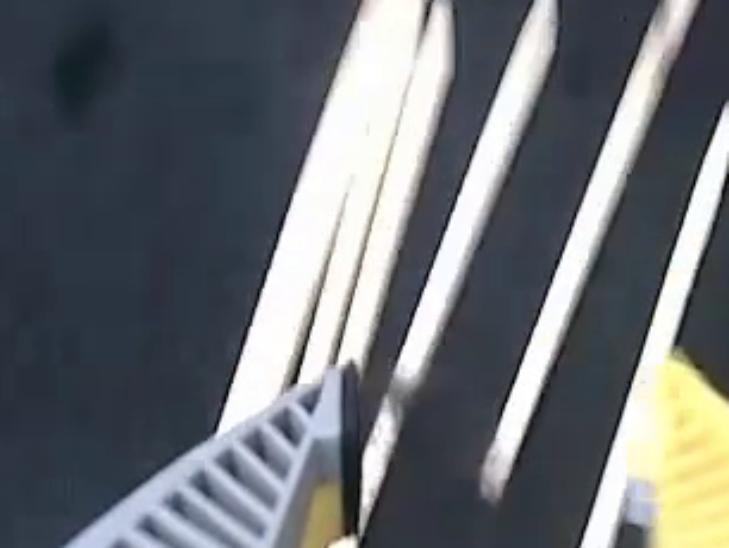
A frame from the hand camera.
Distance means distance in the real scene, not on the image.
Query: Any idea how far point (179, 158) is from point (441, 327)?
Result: Just about 3.3in.
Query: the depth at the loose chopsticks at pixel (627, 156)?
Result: 10.4in from the camera.
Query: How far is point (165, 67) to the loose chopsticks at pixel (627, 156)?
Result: I get 5.0in.
